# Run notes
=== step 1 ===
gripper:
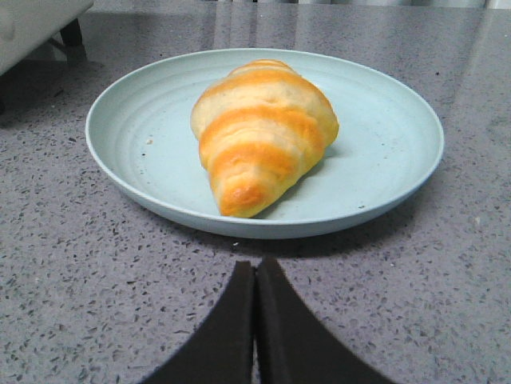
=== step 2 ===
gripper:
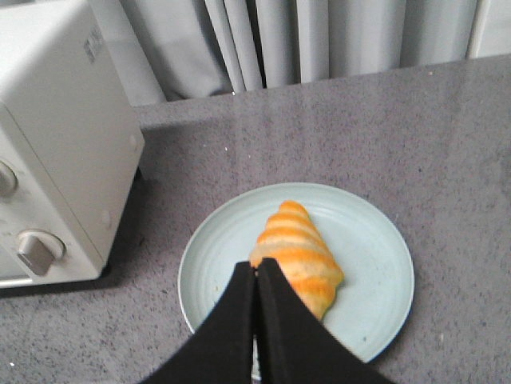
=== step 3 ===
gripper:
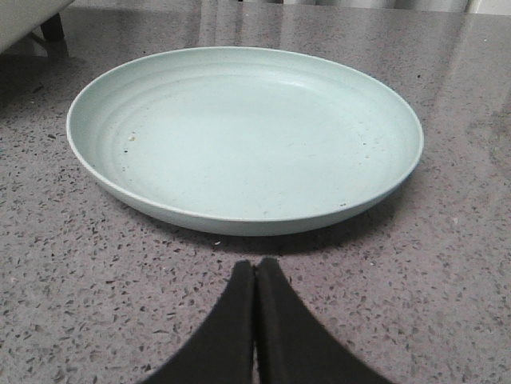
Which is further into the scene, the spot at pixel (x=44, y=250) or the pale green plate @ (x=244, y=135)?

the pale green plate @ (x=244, y=135)

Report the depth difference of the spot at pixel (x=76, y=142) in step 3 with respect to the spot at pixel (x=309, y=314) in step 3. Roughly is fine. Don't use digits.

five inches

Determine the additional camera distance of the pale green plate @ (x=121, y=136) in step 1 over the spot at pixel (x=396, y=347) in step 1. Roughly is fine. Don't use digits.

four inches

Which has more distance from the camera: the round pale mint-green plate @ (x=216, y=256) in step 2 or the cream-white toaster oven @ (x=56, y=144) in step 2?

the round pale mint-green plate

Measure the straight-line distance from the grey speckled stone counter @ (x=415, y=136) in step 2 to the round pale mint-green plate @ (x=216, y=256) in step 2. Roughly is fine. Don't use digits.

eleven inches

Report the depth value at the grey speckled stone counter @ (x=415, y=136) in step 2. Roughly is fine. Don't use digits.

nineteen inches

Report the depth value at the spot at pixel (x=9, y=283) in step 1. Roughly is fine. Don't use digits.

six inches

